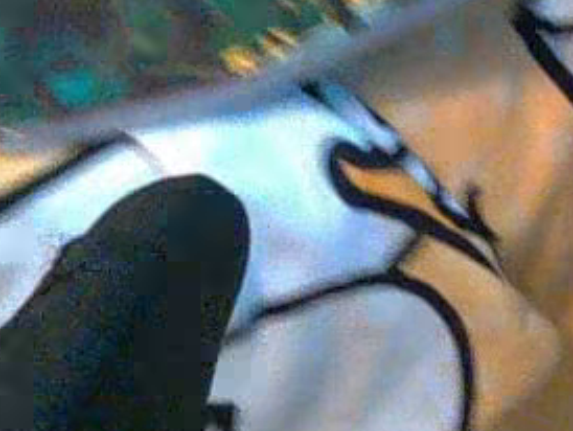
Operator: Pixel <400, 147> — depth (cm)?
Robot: 25.3 centimetres
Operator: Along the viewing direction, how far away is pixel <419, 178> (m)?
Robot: 0.254 metres
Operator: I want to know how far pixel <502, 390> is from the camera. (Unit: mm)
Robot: 291 millimetres
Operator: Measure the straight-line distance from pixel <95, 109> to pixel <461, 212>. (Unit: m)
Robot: 0.111 metres
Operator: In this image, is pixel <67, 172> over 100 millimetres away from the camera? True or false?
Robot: true
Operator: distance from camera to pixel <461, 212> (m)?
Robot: 0.264 metres
